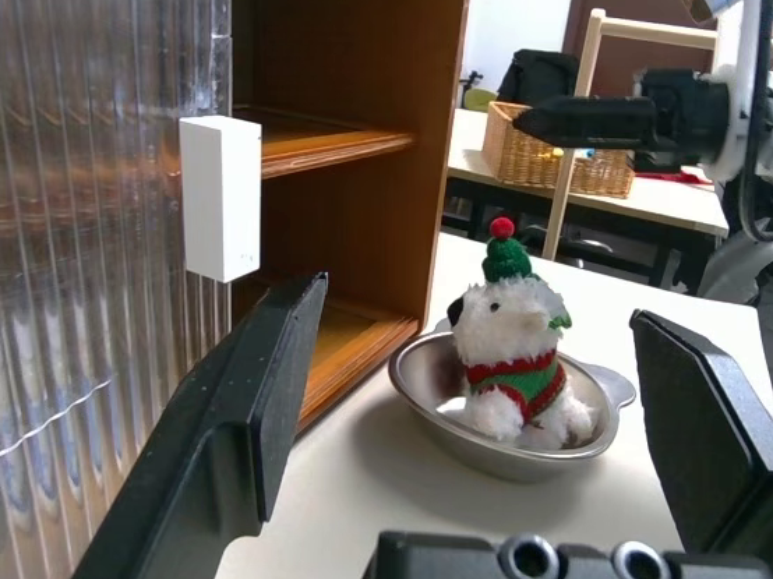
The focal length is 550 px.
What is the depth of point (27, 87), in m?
0.151
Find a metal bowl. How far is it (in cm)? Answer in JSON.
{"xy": [426, 367], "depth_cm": 39.9}
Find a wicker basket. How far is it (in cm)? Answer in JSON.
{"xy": [522, 159], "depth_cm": 113.9}
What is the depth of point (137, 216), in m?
0.196
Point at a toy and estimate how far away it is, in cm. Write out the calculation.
Position in the image: (509, 320)
Endpoints: (457, 351), (570, 322)
Apparent size = √((570 - 457)² + (351 - 322)²) = 117 px
Real size ≈ 7.1 cm
Distance = focal length · real size / apparent size = 550 · 7.1 / 117 = 33.4 cm
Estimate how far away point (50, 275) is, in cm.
17.2
